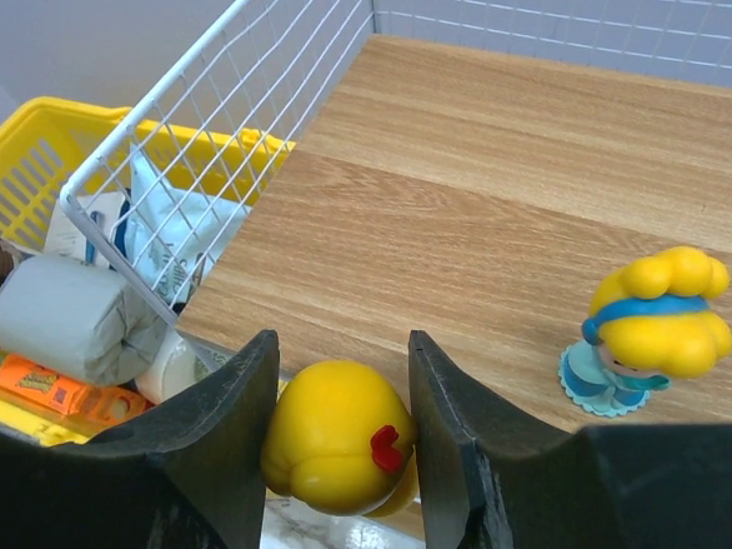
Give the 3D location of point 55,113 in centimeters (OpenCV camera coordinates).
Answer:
(-36.0, -18.7, 56.2)

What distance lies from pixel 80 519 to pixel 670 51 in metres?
0.266

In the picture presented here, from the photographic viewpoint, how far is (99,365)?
1.396 feet

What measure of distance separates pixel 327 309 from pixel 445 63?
147mm

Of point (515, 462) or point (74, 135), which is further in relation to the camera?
point (74, 135)

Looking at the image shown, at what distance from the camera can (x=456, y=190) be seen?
7.75 inches

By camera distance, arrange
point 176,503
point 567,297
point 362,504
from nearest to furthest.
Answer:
point 176,503 < point 362,504 < point 567,297

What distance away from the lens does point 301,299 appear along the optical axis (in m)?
0.175

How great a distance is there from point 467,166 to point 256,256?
94 millimetres

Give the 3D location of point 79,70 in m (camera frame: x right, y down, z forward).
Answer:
(-0.334, -0.237, 0.565)

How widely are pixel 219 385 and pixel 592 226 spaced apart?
0.146 m

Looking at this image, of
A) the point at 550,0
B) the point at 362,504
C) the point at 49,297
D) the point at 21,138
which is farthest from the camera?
the point at 21,138

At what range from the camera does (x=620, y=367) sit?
11.8 cm

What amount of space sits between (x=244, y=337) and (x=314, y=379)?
0.056 m

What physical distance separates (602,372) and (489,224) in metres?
0.072

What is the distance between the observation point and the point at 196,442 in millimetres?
73

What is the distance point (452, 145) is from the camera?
0.211m

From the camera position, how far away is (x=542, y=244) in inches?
7.05

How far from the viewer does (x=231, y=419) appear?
91 mm

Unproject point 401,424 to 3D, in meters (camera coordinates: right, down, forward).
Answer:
(0.008, 0.036, 0.116)

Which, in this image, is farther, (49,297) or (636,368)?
(49,297)

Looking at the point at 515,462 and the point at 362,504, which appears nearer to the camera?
the point at 515,462

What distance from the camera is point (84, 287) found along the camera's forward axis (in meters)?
0.432
